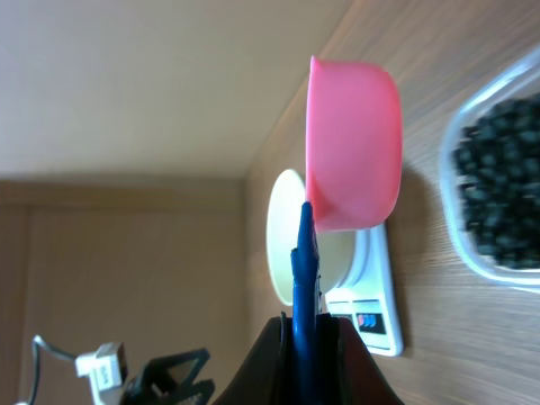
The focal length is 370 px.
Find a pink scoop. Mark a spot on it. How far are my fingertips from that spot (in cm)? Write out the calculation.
Where the fingertips would meet: at (311, 335), depth ≈ 9.5 cm
Pink scoop: at (352, 101), depth ≈ 13.1 cm
Forward = object depth − fingertip depth = 13.1 − 9.5 = 3.6 cm
Right of the fingertips ≈ 1.5 cm
Down from the fingertips ≈ -7.1 cm
Total distance = √(forward² + right² + down²) = √(3.6² + 1.5² + (-7.1)²) = 8.1 cm
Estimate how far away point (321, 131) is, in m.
0.130
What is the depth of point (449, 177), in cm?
23.8
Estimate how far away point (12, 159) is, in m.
0.930
